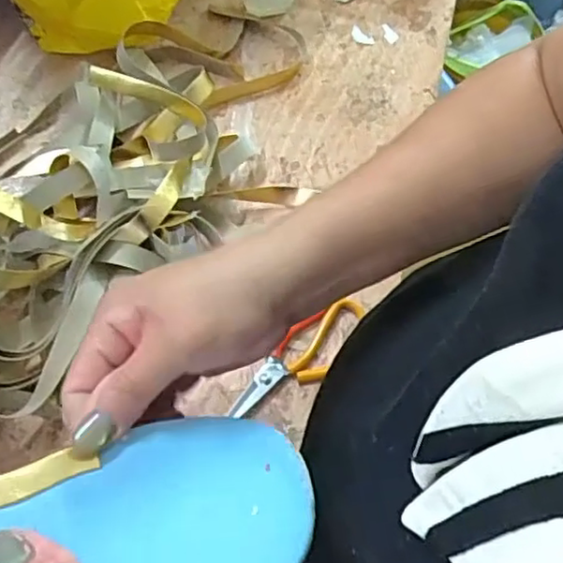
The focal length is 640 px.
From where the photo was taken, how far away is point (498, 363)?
0.562 ft

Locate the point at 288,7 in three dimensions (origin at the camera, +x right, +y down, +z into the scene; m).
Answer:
(0.009, -0.378, 0.835)

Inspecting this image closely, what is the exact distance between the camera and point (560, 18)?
5.831 ft

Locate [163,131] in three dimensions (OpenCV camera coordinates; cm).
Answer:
(-14.0, -18.0, 73.9)

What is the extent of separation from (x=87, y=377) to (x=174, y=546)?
0.258 feet

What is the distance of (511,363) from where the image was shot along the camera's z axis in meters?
0.167

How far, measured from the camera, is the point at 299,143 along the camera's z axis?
2.486 ft

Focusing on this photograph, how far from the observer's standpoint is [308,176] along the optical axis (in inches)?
29.21

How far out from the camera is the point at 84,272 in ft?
2.103

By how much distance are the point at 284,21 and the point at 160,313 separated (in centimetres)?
66.3

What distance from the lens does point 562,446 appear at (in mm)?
158

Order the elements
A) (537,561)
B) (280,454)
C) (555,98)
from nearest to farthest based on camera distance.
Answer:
(537,561) < (280,454) < (555,98)

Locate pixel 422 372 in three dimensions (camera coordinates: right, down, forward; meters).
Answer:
(0.056, 0.034, 0.257)

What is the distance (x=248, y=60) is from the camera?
31.47 inches

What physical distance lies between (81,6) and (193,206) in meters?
0.282

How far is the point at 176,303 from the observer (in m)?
0.280

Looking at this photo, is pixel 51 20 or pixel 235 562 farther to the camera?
pixel 51 20

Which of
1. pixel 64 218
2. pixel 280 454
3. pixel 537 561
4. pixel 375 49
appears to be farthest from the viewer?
pixel 375 49

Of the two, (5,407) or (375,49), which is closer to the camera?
(5,407)

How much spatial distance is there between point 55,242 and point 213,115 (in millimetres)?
250

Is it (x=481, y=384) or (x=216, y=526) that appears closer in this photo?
(x=481, y=384)

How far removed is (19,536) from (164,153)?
1.654 ft

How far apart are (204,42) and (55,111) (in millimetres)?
202
